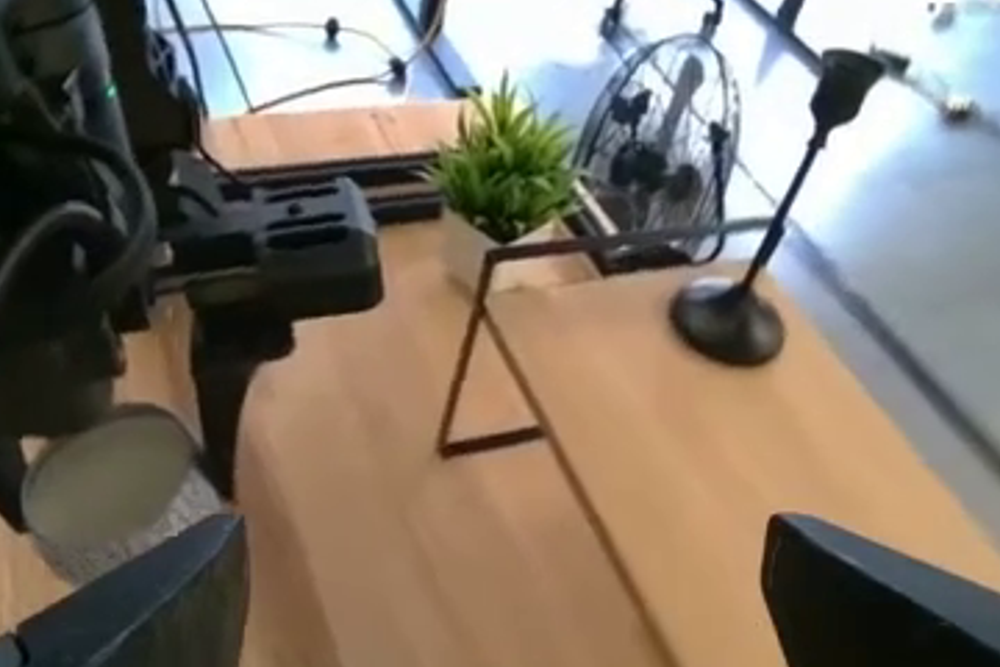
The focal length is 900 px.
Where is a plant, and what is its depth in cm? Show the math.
Pixel: (506, 179)
Edge pixels: (458, 126), (560, 213)
Size in pixels = √((560 − 458)² + (213 − 126)²) = 134 px
Actual size ≈ 10.3 cm
Depth = focal length × actual size ÷ size in pixels = 900 × 10.3 ÷ 134 = 69.2 cm
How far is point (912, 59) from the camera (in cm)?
321.7
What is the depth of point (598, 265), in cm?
77.9
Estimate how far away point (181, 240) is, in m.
0.25
